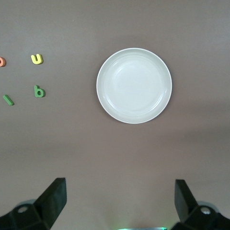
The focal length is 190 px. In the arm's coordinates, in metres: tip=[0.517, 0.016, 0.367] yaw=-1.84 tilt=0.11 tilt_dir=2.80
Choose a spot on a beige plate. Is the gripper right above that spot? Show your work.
Beige plate: pixel (134, 86)
Spot straight below the gripper: (130, 107)
Error right in the image ≈ 0.012 m
Error up in the image ≈ 0.060 m
Image right, in the arm's axes = (cos(yaw), sin(yaw)) = (cos(-1.84), sin(-1.84)) = (-0.266, -0.964)
Image up, in the arm's axes = (-sin(yaw), cos(yaw)) = (0.964, -0.266)
Move = error right · image right + error up · image up = 0.012 · (-0.266, -0.964) + 0.060 · (0.964, -0.266) = (0.055, -0.028) m
Goal = tip + move = (0.517, 0.016) + (0.055, -0.028) = (0.572, -0.012) m
Length of the move = √(0.055² + (-0.028)²) = 0.062 m
Lined up (within 0.02 m)? 0.062 ≥ 0.02, so no
